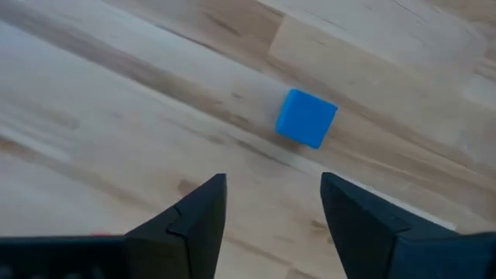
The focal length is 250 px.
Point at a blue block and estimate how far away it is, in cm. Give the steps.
Pixel: (307, 113)
Endpoints: (281, 108), (328, 128)
Span in the image = √((328 - 281)² + (128 - 108)²) = 51 px
True span ≈ 3.3 cm
Distance from the camera = focal length · true span / span in the image = 250 · 3.3 / 51 = 16.2 cm
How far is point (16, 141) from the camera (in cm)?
21.2
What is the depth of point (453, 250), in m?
0.044
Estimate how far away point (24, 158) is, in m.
0.214
